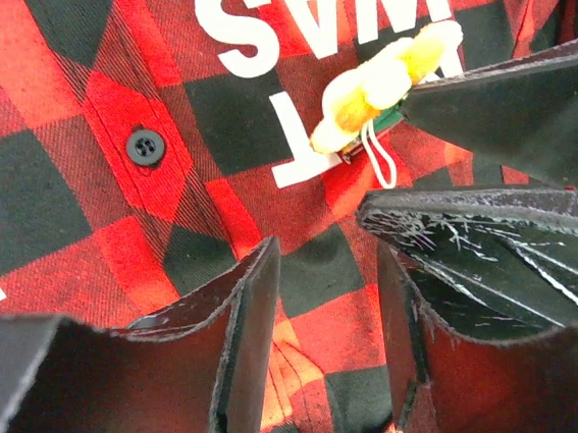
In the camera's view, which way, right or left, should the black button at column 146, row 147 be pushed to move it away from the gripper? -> left
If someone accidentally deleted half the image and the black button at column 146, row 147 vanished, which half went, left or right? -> left
